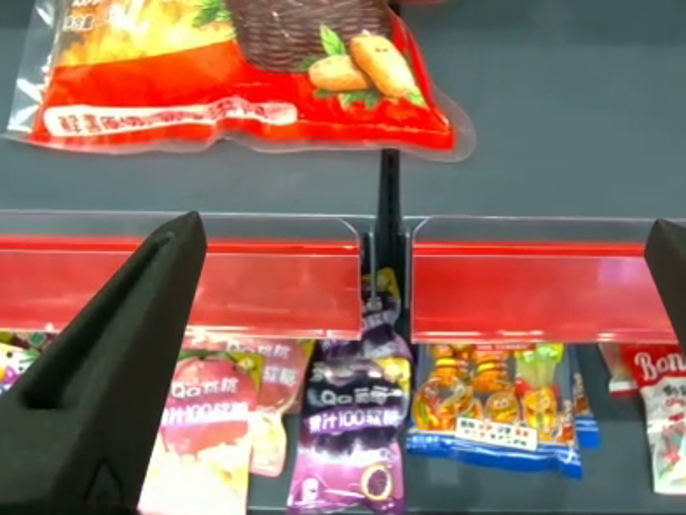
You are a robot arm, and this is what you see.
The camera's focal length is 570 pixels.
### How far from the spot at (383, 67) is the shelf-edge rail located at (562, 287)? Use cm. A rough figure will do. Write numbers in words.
ten centimetres

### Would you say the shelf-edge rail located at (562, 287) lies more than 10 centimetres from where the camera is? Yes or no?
yes

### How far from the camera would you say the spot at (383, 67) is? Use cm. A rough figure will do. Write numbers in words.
twenty centimetres

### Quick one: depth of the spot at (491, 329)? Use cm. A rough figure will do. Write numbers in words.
nineteen centimetres

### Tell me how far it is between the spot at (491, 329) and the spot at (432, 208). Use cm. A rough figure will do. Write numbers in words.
five centimetres

